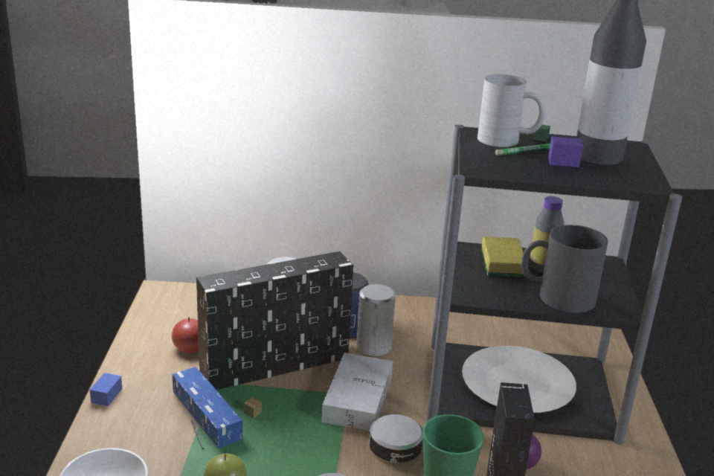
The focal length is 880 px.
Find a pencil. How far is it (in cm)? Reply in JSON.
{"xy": [522, 149], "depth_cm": 138.0}
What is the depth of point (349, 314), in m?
1.59
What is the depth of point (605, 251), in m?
1.35
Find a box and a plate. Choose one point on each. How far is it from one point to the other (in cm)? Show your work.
Box: at (274, 318), depth: about 151.4 cm
Plate: at (520, 369), depth: about 159.9 cm
Gap in the image plane: about 44.8 cm
Depth gap = 159.9 - 151.4 = 8.5 cm
Straight-line distance = sqrt(gap in the image plane^2 + depth gap^2) = sqrt(44.8^2 + 8.5^2) = 45.6 cm
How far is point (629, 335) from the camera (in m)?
3.49
